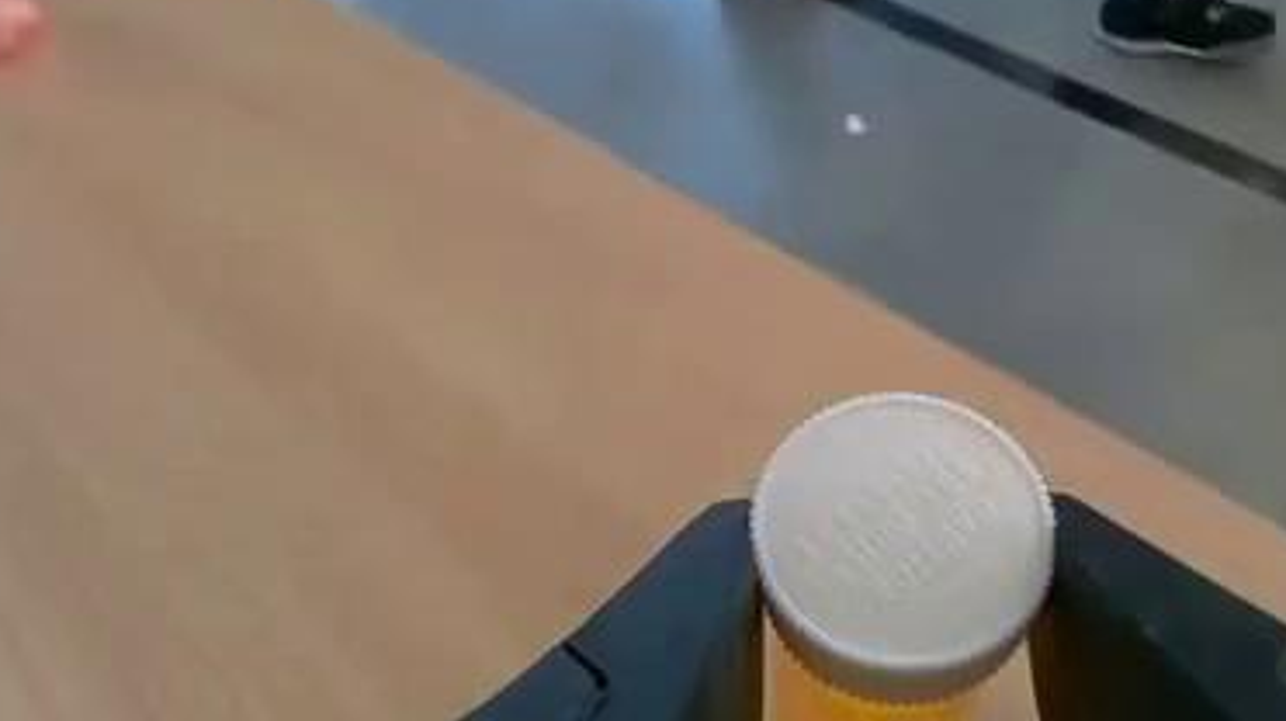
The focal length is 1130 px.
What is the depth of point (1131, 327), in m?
1.441
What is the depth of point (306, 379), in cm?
19.5
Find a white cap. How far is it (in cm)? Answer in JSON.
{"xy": [902, 542], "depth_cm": 9.3}
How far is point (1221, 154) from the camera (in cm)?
165.4
